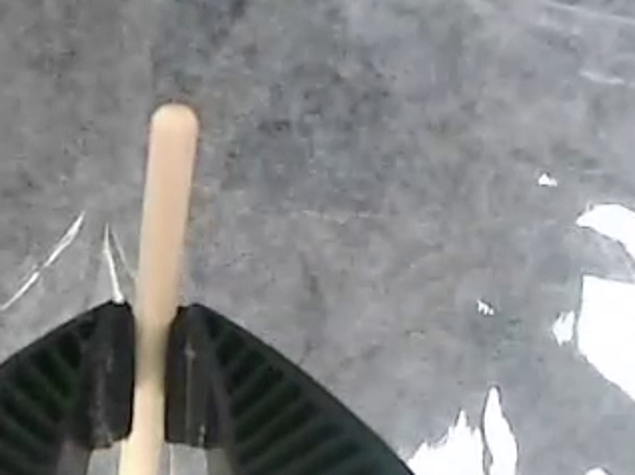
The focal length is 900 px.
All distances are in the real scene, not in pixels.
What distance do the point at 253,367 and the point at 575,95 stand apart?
0.073m

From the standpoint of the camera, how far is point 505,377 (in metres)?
0.170

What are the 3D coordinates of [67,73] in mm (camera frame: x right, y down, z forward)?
(-43, -28, 152)

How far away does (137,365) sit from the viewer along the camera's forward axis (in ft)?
0.419

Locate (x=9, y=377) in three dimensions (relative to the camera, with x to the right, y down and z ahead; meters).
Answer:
(-0.037, 0.017, 0.108)

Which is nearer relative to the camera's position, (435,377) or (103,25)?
(103,25)

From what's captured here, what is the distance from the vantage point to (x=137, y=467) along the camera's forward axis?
0.129m

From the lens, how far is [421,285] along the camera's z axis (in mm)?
164

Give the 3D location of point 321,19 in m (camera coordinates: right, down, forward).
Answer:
(0.001, -0.036, 0.148)

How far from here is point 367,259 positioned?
0.533ft

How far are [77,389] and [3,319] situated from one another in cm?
6.6

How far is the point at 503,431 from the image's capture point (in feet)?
0.571

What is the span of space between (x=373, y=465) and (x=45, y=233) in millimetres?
87

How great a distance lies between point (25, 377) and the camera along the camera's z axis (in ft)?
0.358

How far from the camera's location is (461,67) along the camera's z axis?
150 mm

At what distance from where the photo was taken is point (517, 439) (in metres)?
0.174

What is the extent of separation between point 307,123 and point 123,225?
38 millimetres

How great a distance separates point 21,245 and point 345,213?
0.197ft
